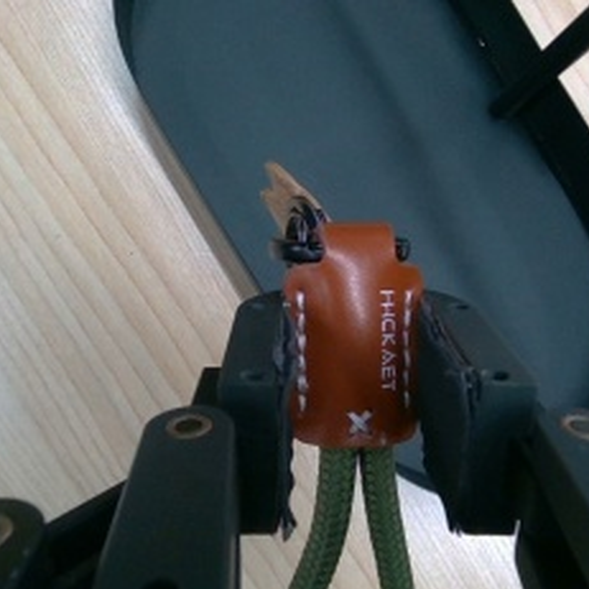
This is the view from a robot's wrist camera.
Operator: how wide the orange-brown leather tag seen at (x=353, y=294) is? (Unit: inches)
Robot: 0.8in
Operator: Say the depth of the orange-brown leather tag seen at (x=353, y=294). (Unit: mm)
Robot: 95mm
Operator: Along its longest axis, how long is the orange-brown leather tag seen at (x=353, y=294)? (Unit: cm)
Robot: 3.9cm
